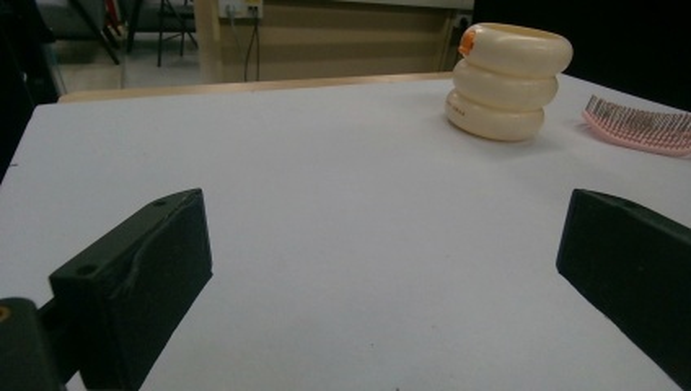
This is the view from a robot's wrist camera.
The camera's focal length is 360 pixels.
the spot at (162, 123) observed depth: 32.4 centimeters
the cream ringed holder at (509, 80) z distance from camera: 32.8 centimeters
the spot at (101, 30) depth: 292.3 centimeters
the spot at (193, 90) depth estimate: 45.3 centimeters
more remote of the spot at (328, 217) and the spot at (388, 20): The spot at (388, 20)
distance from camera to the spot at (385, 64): 183.1 centimeters
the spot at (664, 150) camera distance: 37.6 centimeters
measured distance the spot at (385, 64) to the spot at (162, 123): 167.0 centimeters
